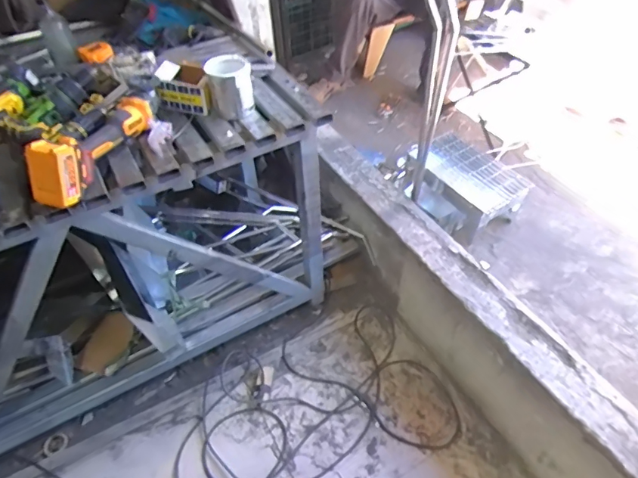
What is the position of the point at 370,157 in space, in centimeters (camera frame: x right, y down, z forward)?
(21.3, -33.9, 191.8)

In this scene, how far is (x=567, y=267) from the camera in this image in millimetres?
1496

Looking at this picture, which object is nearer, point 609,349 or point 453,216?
point 609,349

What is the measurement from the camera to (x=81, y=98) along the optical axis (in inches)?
42.35

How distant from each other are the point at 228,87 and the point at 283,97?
0.133 metres

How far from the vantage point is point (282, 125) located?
1042mm

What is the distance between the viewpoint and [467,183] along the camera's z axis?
1573 mm

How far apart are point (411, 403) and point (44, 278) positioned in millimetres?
1098

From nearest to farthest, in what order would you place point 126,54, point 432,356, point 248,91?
1. point 248,91
2. point 126,54
3. point 432,356

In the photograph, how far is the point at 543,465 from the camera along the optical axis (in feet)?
4.112

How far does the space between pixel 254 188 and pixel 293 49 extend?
0.877 m

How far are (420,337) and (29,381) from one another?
1.233m

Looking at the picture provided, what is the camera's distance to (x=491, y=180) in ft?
5.136

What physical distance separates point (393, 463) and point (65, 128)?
48.52 inches

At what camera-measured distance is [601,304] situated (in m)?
1.411

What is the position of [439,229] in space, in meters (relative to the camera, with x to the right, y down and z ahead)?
(0.391, -0.031, 1.488)

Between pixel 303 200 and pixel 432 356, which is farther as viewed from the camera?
pixel 432 356

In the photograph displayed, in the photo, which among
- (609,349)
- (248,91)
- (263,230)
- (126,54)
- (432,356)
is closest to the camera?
(248,91)

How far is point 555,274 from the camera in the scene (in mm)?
1480

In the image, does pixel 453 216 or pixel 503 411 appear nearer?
pixel 503 411

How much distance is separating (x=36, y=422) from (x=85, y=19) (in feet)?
3.869

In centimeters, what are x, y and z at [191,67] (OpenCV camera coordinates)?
(-29.9, -40.2, 107.9)

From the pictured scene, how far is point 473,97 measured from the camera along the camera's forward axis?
6.272ft
